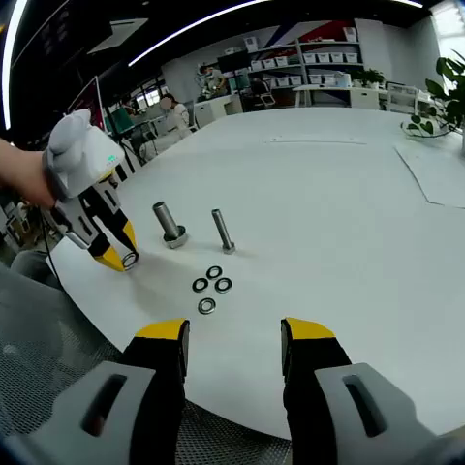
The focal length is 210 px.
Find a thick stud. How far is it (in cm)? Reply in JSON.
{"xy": [167, 223], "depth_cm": 27.1}
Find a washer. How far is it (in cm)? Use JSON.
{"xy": [128, 259], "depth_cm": 30.2}
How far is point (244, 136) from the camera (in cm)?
63.6
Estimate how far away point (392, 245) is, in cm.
18.2
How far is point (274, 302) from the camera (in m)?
0.185
